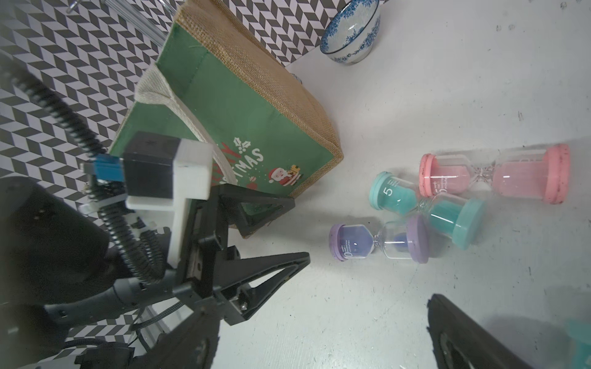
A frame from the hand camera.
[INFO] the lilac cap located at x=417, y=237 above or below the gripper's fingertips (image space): above
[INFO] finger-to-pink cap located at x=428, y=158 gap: 19.0 cm
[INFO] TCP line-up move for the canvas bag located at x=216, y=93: left 10.3 cm / up 8.0 cm
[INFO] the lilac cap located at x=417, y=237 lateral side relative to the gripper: right
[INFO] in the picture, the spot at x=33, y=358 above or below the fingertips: below
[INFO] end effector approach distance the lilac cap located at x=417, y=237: 9.1 cm
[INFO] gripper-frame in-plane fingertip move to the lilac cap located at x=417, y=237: right 9.7 cm / down 3.1 cm
